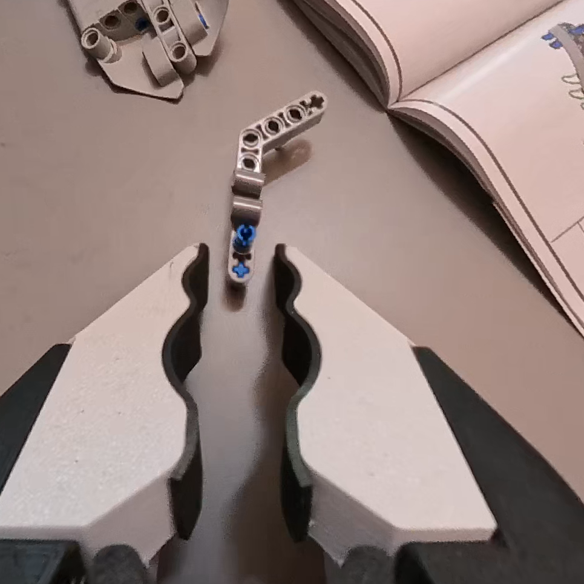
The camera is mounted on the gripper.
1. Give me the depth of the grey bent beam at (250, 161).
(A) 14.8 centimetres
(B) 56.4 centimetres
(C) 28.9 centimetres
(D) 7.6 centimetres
A
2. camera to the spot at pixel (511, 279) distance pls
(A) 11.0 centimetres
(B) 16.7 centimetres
B
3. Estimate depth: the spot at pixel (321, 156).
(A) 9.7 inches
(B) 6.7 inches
B
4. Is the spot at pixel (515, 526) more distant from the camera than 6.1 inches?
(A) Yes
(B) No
B
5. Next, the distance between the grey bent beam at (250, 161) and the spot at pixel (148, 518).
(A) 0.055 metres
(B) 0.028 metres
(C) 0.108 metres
C
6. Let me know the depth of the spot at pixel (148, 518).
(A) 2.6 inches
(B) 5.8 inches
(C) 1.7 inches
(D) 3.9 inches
A
